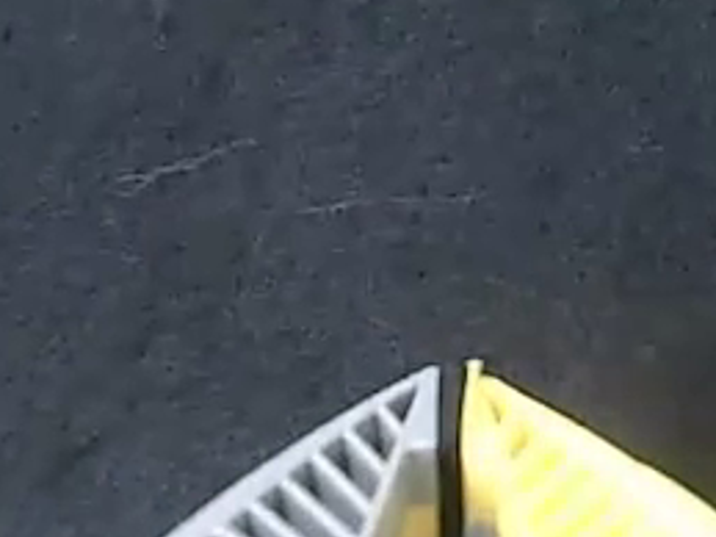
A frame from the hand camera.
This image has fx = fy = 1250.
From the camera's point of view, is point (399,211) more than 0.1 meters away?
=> yes
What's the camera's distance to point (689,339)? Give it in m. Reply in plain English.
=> Point (689,339) is at a depth of 0.159 meters.
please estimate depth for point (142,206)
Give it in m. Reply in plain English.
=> From the look of it, point (142,206) is 0.185 meters from the camera.
